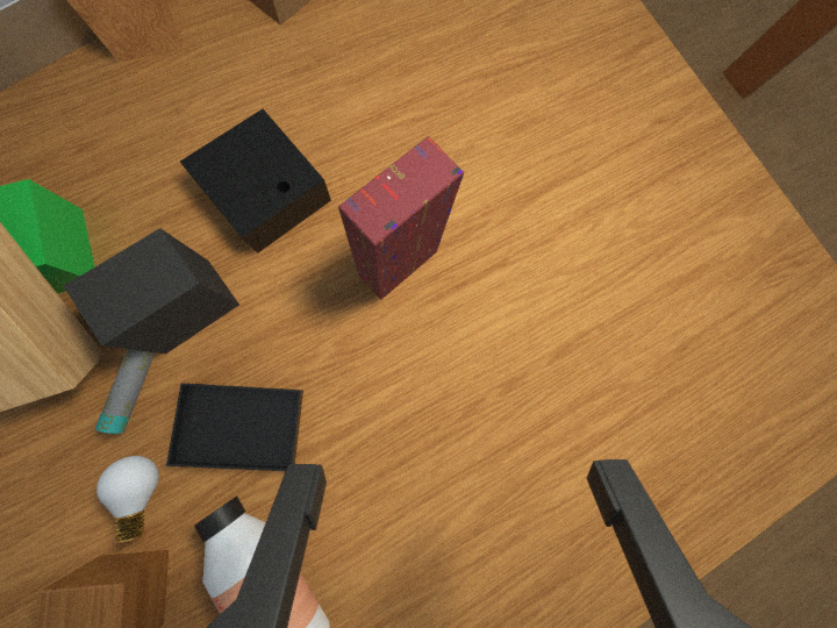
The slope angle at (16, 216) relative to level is 0°.
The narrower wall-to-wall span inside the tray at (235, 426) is 6cm.
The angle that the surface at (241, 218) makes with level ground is 0°.
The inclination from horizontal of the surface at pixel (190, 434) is 0°.
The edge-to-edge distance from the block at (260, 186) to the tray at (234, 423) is 12cm.
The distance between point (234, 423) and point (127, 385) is 8cm.
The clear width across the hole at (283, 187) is 1cm.
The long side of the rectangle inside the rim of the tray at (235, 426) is 9cm.
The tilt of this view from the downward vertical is 11°.
